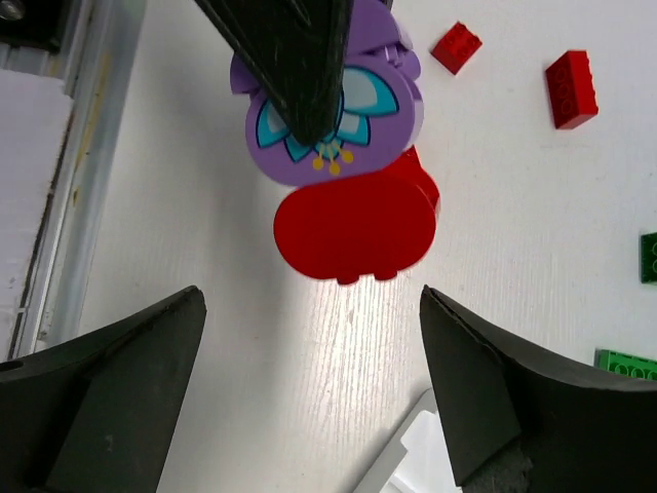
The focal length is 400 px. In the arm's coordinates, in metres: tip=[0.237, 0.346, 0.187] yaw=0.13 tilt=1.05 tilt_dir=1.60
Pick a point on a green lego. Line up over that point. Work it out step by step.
Green lego: at (628, 365)
Where the gripper would land: (281, 306)
Offset right in the image ≈ 0.307 m
Offset up in the image ≈ -0.049 m
Image right, in the arm's axes = (cos(yaw), sin(yaw)) = (cos(0.13), sin(0.13)) = (0.992, 0.130)
Image up, in the arm's axes = (-sin(yaw), cos(yaw)) = (-0.130, 0.992)
Move = offset right × image right + offset up × image up = 0.307 × (0.992, 0.130) + (-0.049) × (-0.130, 0.992) = (0.311, -0.009) m
Goal = tip + move = (0.237, 0.346) + (0.311, -0.009) = (0.548, 0.337) m
Length of the move = √(0.311² + (-0.009)²) = 0.311 m
Lined up to begin with (within 0.02 m)? 0.311 ≥ 0.02, so no
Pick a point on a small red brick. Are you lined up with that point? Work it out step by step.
Small red brick: at (459, 43)
Where the gripper would land: (281, 306)
Offset right in the image ≈ 0.153 m
Offset up in the image ≈ 0.238 m
Image right, in the arm's axes = (cos(yaw), sin(yaw)) = (cos(0.13), sin(0.13)) = (0.992, 0.130)
Image up, in the arm's axes = (-sin(yaw), cos(yaw)) = (-0.130, 0.992)
Move = offset right × image right + offset up × image up = 0.153 × (0.992, 0.130) + 0.238 × (-0.130, 0.992) = (0.121, 0.256) m
Goal = tip + move = (0.237, 0.346) + (0.121, 0.256) = (0.358, 0.602) m
Length of the move = √(0.121² + 0.256²) = 0.283 m
Lined up (within 0.02 m)? 0.283 ≥ 0.02, so no
